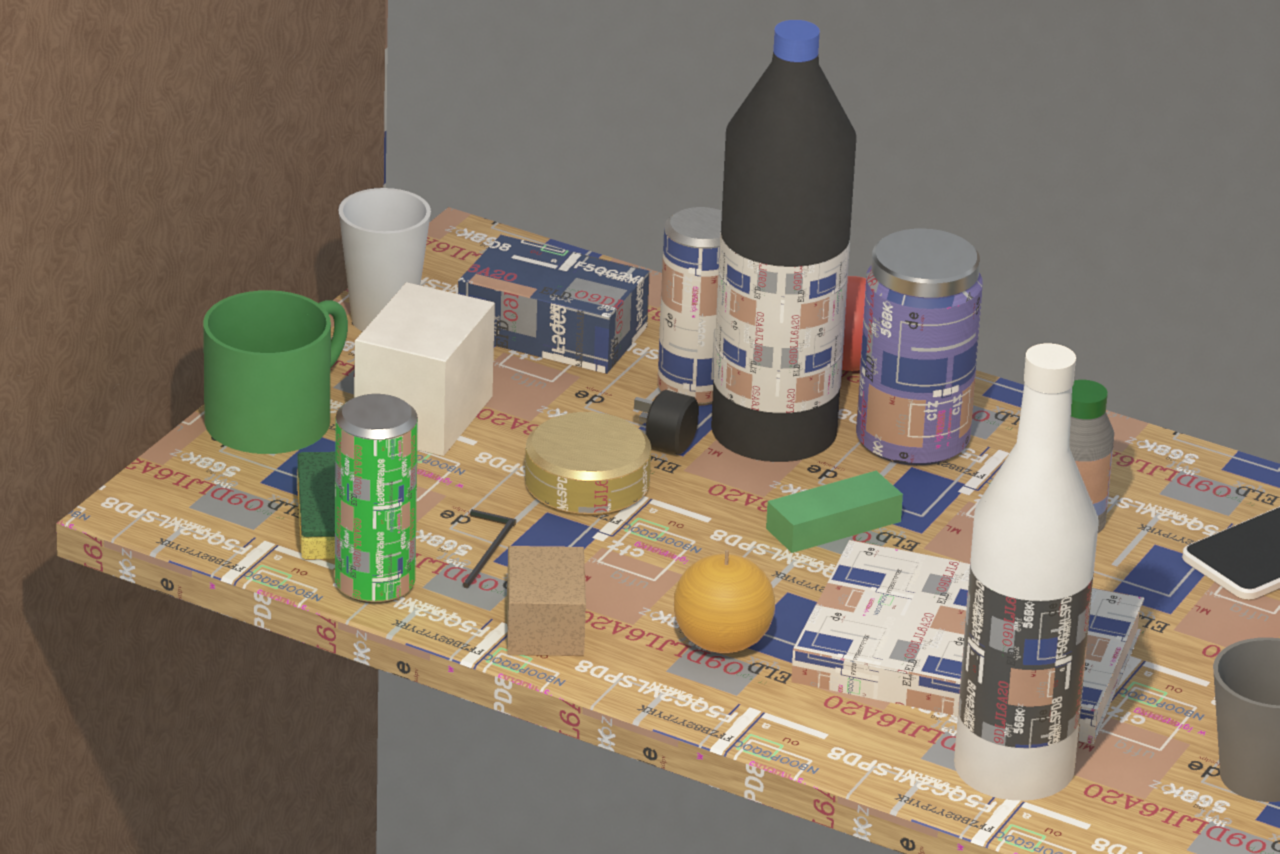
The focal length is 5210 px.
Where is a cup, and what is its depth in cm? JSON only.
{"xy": [381, 247], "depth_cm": 366.2}
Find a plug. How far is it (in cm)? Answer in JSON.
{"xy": [669, 420], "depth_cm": 356.7}
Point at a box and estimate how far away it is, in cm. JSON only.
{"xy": [560, 302], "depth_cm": 366.5}
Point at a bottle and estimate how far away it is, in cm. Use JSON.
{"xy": [783, 259], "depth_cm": 350.0}
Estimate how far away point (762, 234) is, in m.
3.494
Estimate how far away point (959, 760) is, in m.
3.272
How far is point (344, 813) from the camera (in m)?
4.161
